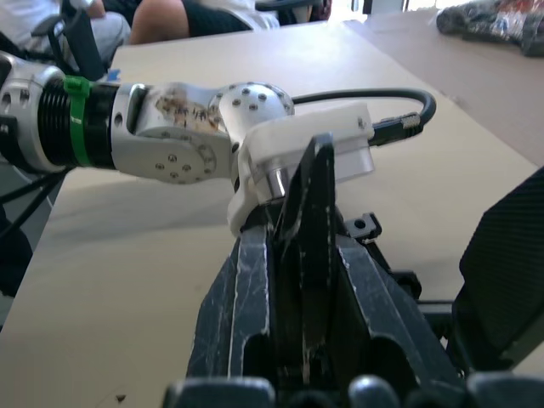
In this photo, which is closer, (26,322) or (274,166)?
(274,166)

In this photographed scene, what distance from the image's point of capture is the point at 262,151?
0.392 feet

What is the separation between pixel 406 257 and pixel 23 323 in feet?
0.774

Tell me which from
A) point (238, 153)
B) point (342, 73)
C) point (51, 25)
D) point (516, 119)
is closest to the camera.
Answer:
point (238, 153)

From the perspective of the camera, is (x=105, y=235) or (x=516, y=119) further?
(x=516, y=119)

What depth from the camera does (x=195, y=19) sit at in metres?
0.978

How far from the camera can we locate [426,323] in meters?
0.063

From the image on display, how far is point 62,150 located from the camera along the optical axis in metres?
0.203

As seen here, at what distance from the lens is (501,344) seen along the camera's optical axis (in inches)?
3.45

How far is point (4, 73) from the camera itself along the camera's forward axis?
0.193 m

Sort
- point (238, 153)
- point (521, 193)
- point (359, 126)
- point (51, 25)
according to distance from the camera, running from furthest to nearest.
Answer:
point (51, 25)
point (238, 153)
point (359, 126)
point (521, 193)

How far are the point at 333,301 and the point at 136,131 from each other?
6.83 inches

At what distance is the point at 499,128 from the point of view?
0.322m

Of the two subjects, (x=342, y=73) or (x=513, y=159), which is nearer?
(x=513, y=159)

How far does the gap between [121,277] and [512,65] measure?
0.506m

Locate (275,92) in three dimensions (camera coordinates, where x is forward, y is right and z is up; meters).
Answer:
(0.216, 0.000, 0.072)

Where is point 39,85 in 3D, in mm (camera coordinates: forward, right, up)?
(192, -138, 69)

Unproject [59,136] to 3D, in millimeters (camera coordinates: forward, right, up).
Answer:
(198, -130, 40)

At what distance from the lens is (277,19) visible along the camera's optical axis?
1.139 meters

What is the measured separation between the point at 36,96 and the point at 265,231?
0.182m

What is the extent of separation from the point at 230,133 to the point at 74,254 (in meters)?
0.143

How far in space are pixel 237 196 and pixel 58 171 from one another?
135mm

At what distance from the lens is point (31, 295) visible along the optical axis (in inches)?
8.22
